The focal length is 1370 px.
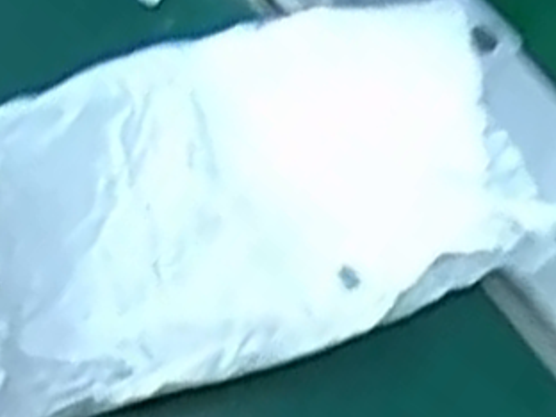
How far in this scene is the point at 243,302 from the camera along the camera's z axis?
12.17 inches

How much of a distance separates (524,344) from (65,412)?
0.105 m

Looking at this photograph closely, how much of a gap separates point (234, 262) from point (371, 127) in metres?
0.046

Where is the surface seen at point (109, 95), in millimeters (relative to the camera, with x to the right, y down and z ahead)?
(-39, -26, 318)

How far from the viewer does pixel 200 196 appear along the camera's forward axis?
1.047 ft

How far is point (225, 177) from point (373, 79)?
4.2 centimetres

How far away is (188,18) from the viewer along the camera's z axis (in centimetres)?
34.8

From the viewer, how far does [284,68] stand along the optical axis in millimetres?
332

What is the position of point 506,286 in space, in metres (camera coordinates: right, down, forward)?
(0.051, 0.017, 0.319)

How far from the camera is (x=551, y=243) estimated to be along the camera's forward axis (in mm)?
324

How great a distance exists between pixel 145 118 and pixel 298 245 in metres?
0.047

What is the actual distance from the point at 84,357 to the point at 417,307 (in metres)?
0.076

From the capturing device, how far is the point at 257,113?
1.074 ft

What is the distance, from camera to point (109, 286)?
30.8 centimetres

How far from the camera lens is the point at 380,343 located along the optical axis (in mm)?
314

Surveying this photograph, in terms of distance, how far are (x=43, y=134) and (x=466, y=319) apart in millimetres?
104

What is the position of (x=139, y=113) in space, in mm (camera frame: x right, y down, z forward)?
(-32, -23, 322)

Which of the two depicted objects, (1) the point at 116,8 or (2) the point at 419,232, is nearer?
(2) the point at 419,232

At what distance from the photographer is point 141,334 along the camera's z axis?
0.304 m

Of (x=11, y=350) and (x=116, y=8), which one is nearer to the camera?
(x=11, y=350)

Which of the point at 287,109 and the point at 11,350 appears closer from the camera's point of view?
the point at 11,350
